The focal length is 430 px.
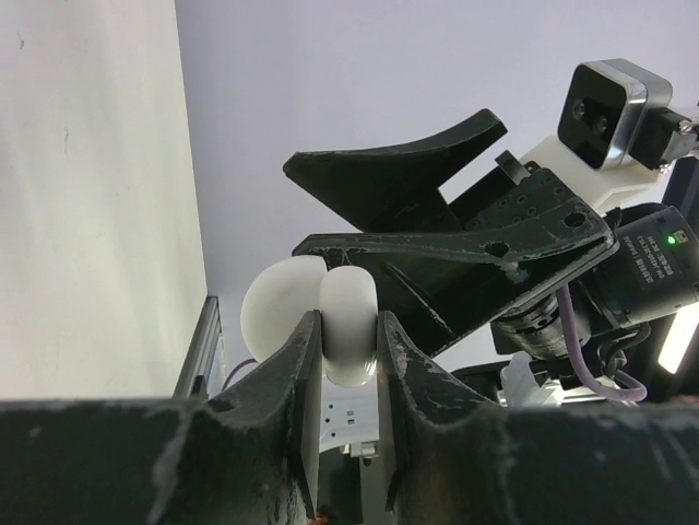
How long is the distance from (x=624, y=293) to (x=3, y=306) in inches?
12.72

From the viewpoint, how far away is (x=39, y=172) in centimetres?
23.8

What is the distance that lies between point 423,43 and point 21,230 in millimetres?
628

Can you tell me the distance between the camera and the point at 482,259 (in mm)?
172

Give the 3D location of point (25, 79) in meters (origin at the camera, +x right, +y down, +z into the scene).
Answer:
(-0.179, -0.099, 0.229)

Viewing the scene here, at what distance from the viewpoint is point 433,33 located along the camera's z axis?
0.67 metres

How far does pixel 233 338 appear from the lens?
85.8 centimetres

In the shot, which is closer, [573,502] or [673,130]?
[573,502]

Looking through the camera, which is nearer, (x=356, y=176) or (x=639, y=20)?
(x=356, y=176)

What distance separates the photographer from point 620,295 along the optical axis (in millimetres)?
237

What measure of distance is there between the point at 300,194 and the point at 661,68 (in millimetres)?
683

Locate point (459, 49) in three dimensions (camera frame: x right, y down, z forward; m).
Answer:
(0.167, -0.343, 0.686)

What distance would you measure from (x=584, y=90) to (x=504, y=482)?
0.23m

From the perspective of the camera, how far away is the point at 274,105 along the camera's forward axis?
0.68 meters

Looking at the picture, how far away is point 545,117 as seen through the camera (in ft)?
2.49

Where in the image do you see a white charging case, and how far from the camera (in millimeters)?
(347, 324), 139 millimeters

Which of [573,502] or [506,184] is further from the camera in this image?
[506,184]

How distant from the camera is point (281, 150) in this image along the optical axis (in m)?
0.71
